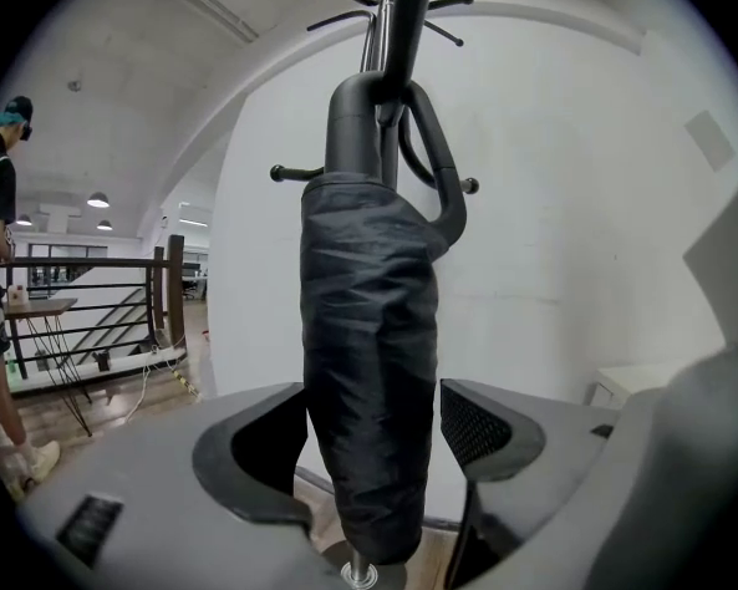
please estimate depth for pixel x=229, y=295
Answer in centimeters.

approx. 75.2 centimeters

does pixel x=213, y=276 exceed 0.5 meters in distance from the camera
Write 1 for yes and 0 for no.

1

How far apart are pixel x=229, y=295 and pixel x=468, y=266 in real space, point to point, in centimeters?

approx. 93.8 centimeters

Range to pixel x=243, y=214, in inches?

approx. 27.6 inches

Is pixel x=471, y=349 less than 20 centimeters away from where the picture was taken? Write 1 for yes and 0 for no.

0

